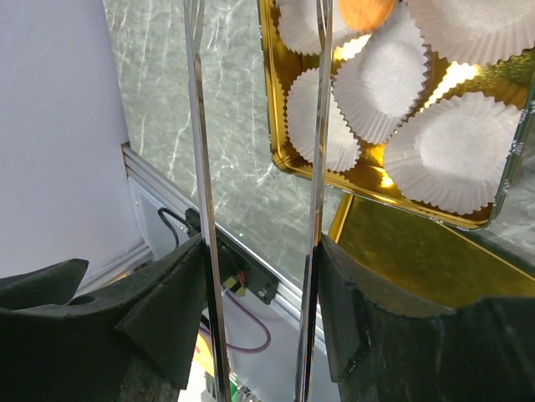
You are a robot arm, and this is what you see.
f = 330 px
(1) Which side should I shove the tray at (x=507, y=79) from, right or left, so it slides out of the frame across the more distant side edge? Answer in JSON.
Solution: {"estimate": "right"}
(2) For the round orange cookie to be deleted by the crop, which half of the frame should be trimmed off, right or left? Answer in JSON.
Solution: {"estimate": "right"}
